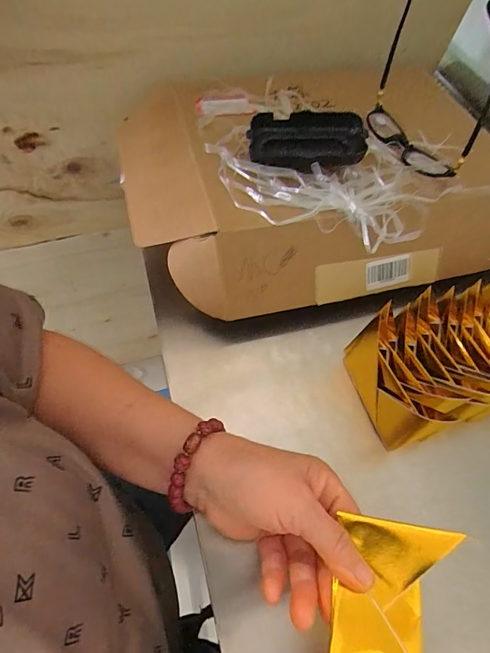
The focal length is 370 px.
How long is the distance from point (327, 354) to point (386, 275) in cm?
10.2

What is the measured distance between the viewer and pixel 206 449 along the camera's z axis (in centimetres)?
24.5

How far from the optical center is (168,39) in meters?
0.442

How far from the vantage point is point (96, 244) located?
68.7cm

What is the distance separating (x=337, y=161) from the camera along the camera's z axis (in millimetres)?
369

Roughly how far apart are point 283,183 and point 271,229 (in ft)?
0.155

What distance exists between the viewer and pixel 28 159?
0.504m

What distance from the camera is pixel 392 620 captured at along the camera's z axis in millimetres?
215

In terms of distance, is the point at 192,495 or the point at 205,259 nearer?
the point at 192,495

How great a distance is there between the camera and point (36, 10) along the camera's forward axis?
0.374 metres

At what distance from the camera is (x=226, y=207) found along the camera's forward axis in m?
0.337

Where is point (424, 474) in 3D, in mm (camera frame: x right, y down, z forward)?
(151, 124, 314)

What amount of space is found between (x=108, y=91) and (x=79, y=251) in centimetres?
29.7

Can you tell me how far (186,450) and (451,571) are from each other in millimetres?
221

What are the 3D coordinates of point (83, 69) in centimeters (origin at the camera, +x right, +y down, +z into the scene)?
(-18.6, -29.6, 43.4)

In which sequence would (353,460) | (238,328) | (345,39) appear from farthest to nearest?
1. (345,39)
2. (238,328)
3. (353,460)

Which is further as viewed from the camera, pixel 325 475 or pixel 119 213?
pixel 119 213

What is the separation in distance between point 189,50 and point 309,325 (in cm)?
36.8

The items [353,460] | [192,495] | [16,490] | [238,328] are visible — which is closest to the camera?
[16,490]

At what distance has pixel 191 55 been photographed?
47.2 cm

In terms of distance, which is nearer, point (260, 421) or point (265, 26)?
point (260, 421)

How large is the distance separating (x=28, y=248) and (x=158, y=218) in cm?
39.6

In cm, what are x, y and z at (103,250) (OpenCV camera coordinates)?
(-26.6, -14.3, 70.4)
